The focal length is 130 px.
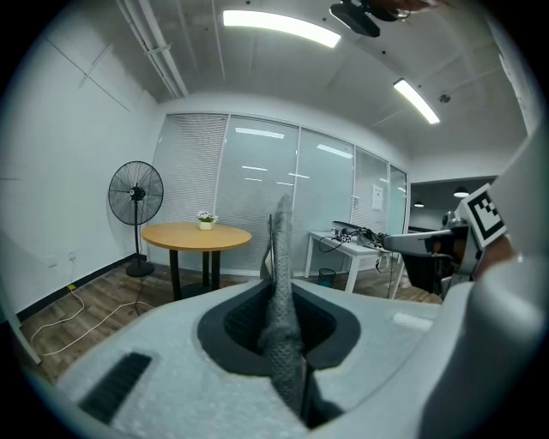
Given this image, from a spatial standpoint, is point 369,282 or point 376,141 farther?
point 376,141

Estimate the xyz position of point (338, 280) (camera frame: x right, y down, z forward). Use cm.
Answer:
(104.8, 105.9, 185.5)

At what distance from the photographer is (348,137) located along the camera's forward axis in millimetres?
2014

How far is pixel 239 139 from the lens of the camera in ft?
5.46

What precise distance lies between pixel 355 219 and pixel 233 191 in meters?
2.10

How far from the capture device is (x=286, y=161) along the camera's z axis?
1811 millimetres

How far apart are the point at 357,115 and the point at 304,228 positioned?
263.2cm

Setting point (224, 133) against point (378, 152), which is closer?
point (224, 133)

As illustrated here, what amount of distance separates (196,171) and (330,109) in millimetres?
2571

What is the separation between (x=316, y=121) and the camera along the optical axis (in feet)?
6.15

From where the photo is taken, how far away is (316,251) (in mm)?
1986

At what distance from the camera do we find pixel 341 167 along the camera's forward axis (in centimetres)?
200.0

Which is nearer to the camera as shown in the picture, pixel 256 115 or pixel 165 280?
pixel 165 280

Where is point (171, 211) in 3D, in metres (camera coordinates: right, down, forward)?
(-1.455, -0.067, 1.545)

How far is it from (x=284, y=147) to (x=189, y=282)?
2266mm

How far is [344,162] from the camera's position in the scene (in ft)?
6.58

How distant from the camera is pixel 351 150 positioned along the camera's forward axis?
2027mm

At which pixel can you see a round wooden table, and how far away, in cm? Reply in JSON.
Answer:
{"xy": [195, 236], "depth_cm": 91.9}

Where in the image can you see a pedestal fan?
(135, 195)
